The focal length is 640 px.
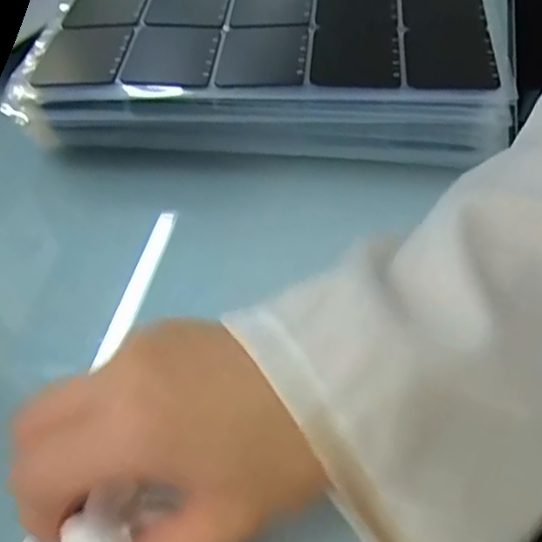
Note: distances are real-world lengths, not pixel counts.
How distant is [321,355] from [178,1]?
29.6cm

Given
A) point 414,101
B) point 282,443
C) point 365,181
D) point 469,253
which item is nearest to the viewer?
point 282,443

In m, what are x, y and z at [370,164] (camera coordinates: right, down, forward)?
(0.057, -0.061, 0.361)

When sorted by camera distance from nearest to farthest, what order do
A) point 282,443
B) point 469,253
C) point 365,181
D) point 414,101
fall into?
1. point 282,443
2. point 469,253
3. point 414,101
4. point 365,181

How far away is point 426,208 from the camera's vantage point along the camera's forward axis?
375mm

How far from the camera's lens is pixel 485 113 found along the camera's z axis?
32.8cm

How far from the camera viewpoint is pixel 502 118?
1.084 ft

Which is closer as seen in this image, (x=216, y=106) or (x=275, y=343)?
(x=275, y=343)

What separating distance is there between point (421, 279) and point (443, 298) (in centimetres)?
1.1

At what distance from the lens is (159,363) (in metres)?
0.200

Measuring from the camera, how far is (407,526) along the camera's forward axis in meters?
0.199

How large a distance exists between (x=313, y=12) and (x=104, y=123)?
144 millimetres

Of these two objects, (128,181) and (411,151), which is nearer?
(411,151)

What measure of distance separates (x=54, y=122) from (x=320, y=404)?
267 mm

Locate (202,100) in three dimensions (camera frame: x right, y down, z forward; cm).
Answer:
(-3.8, -9.5, 35.4)

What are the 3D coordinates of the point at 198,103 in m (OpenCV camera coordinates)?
(-0.040, -0.094, 0.356)

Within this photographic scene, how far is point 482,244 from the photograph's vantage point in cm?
22.6

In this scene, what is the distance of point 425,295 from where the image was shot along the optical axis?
0.715 feet

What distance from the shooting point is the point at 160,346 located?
20.7 cm

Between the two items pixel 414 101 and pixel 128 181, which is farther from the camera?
pixel 128 181

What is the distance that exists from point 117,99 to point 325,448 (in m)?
0.252

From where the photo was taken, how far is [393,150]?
0.352 m

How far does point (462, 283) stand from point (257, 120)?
179 mm
